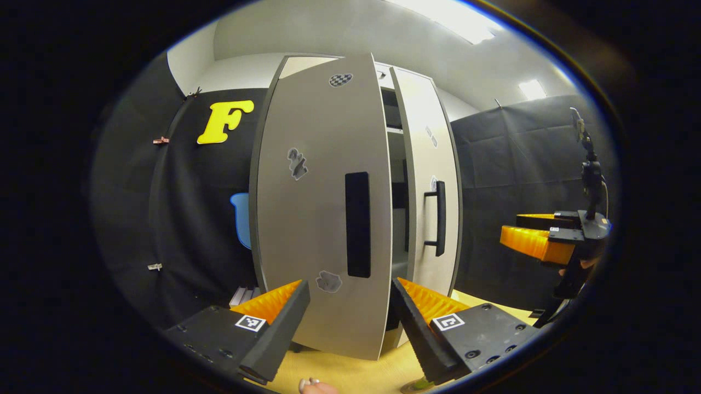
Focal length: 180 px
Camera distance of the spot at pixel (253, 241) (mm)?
It's roughly 319 mm from the lens.

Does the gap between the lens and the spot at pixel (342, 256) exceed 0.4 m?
Nope

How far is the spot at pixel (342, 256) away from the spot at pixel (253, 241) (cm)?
Looks like 20.7 cm.

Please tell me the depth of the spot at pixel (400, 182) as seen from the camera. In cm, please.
The depth is 71.9 cm.

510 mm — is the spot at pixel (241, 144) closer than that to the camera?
Nope

